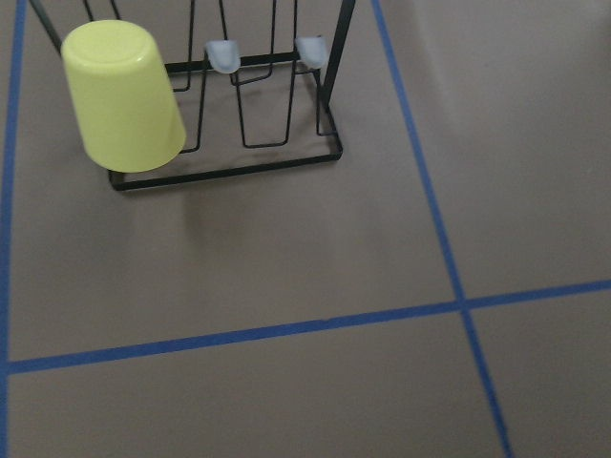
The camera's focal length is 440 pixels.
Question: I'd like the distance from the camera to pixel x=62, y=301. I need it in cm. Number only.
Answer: 38.0

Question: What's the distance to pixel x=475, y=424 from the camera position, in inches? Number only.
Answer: 15.7

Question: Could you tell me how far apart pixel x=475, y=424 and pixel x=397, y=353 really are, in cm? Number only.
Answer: 9.2

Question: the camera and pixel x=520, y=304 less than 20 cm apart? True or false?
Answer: false

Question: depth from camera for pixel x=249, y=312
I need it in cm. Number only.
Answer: 40.1

